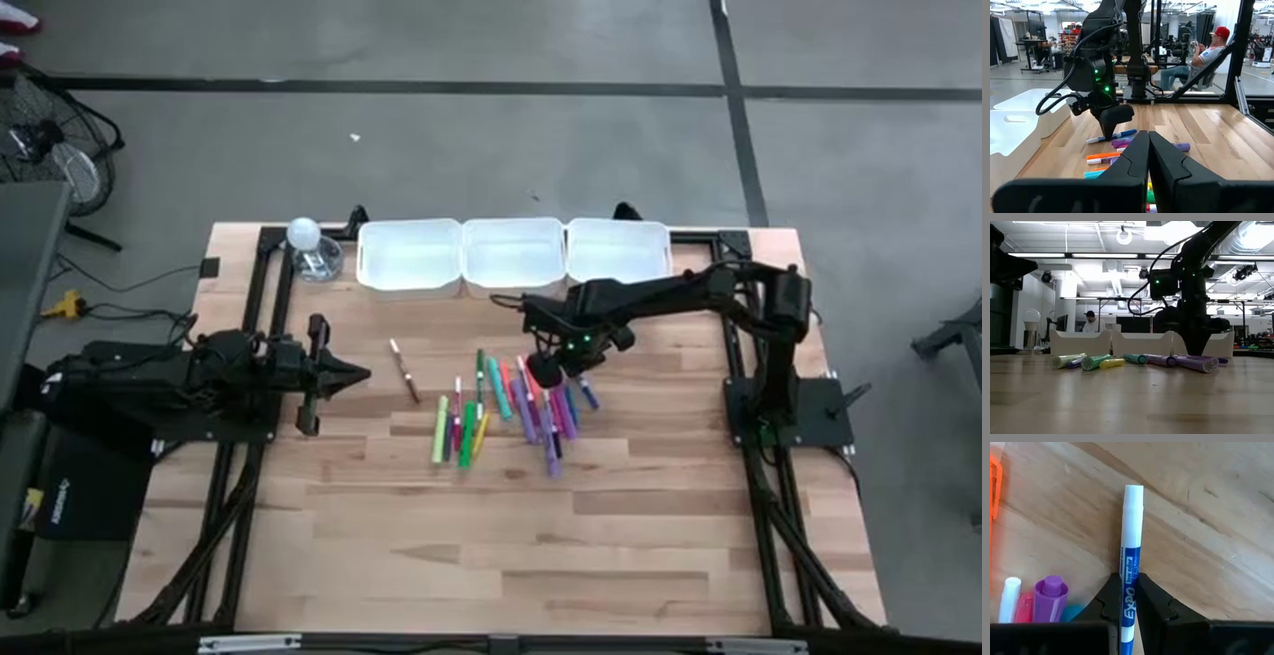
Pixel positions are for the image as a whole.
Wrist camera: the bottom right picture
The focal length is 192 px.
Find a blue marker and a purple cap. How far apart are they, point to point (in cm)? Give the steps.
Blue marker: pixel (1129, 570), depth: about 9.2 cm
Purple cap: pixel (1051, 597), depth: about 9.8 cm
Gap in the image plane: about 4.2 cm
Depth gap = 9.8 - 9.2 = 0.6 cm
Distance = sqrt(gap in the image plane^2 + depth gap^2) = sqrt(4.2^2 + 0.6^2) = 4.2 cm
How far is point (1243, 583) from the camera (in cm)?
10.6
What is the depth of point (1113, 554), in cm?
10.3
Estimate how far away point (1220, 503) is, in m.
0.092
